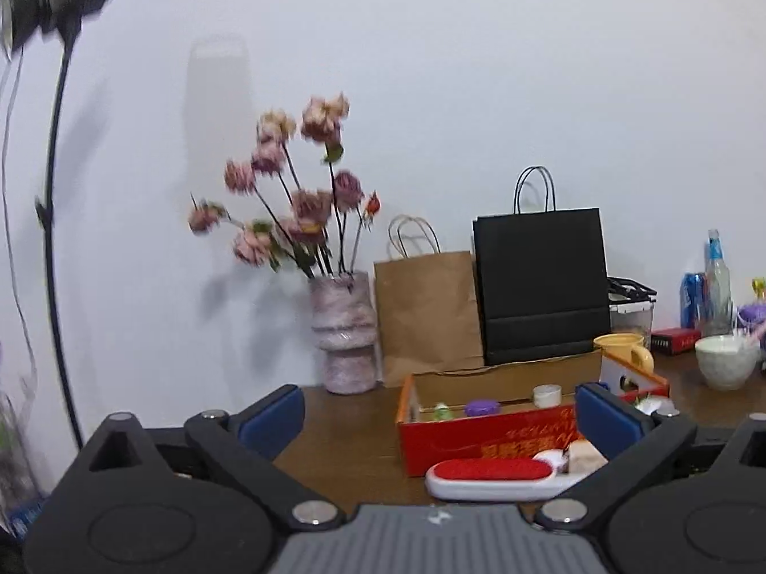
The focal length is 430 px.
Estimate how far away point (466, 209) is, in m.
0.924
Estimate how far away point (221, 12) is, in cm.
89.8
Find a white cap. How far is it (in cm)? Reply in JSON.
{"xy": [546, 395], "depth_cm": 63.9}
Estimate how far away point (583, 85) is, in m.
0.910
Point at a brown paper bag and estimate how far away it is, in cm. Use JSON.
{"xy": [426, 295], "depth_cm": 87.0}
